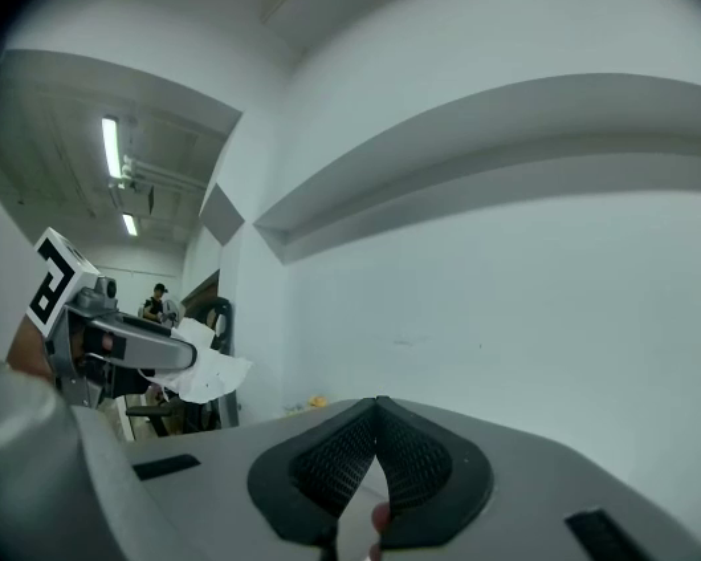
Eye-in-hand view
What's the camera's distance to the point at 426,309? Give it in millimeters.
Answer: Roughly 411 mm.
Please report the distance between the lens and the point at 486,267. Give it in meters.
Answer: About 0.337 m from the camera.
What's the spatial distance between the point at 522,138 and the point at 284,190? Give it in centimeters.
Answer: Looks like 65.5 cm.
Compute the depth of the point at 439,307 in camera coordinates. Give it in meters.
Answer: 0.392 m from the camera.
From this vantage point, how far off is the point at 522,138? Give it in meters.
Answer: Around 0.295 m.
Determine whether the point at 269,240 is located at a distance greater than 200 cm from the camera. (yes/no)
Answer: no
